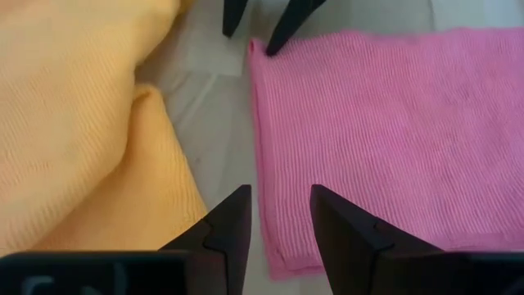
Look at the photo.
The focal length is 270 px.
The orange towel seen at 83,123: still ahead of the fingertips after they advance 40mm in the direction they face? No.
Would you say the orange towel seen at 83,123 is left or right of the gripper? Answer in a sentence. With respect to the fingers, the orange towel seen at 83,123 is located on the left.
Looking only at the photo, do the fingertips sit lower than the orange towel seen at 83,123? Yes.
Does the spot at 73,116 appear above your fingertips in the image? Yes.
